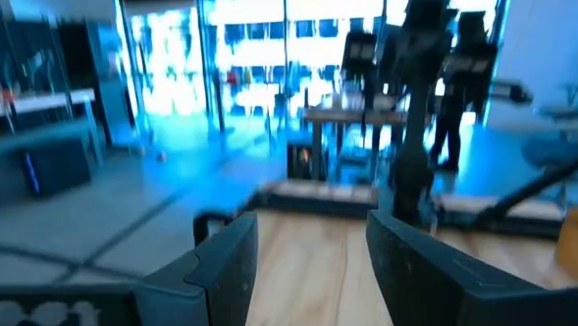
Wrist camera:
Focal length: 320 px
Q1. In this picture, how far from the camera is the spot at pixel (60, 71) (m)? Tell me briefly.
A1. About 3.55 m.

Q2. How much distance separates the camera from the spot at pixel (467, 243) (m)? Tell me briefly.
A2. Depth: 0.63 m.

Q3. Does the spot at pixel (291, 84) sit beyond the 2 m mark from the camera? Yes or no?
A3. Yes

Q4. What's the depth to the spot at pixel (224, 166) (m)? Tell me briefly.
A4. It's roughly 3.60 m from the lens.

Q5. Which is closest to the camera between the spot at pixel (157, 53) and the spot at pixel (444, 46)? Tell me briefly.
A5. Looks like the spot at pixel (444, 46).

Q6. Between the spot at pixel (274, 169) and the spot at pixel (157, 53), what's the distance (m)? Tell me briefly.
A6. They're about 2.67 m apart.

